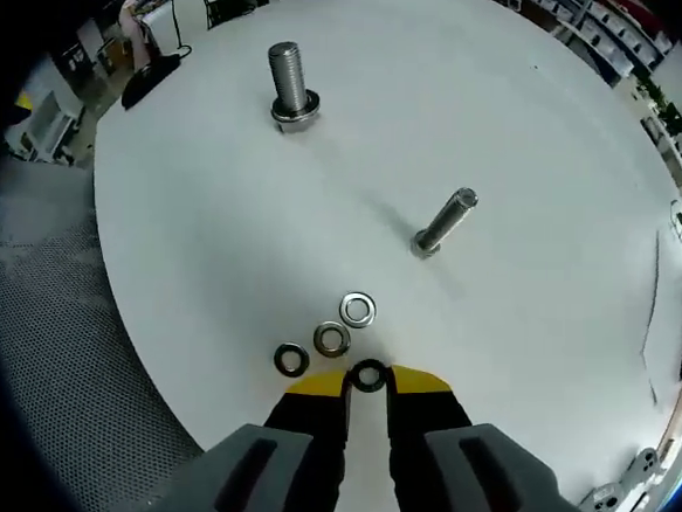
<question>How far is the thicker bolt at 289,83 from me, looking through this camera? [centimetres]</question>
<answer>approximately 12.6 cm</answer>
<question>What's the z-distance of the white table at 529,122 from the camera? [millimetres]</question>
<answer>approximately 168 mm</answer>
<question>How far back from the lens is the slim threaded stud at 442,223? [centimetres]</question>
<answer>approximately 9.8 cm</answer>
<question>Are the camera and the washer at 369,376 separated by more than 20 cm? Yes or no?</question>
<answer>no</answer>
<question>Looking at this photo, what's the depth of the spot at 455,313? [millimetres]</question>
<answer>approximately 126 mm</answer>
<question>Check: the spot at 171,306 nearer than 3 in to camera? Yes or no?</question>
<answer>no</answer>
